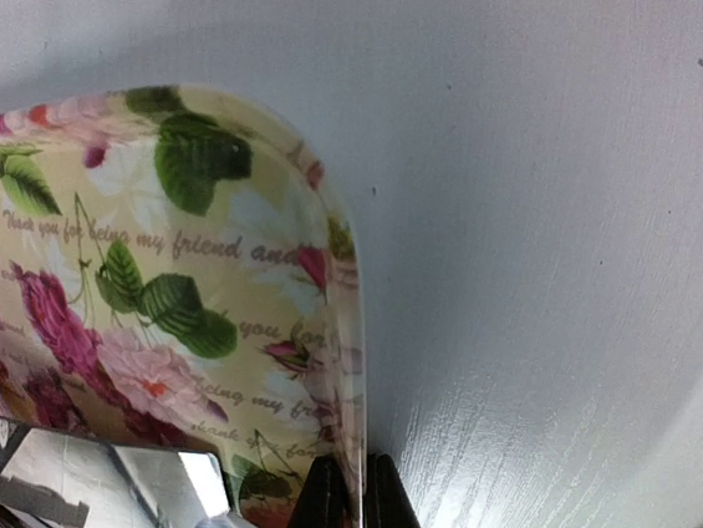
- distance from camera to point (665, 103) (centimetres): 4.8
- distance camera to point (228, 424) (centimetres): 9.7
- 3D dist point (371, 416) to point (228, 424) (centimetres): 3.6
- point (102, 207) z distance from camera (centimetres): 7.8
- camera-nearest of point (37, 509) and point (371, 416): point (371, 416)
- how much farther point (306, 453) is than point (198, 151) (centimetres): 2.7
